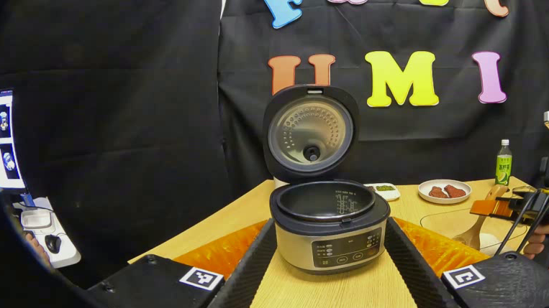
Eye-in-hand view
The distance of the surface at (163, 37) from the surface at (310, 102) is about 793 mm.
The depth of the surface at (315, 42) is 914 mm.
From where the picture was taken, the surface at (246, 220) is about 632 mm away.
Of the surface at (310, 102) and the surface at (429, 115), the camera is farther from the surface at (429, 115).
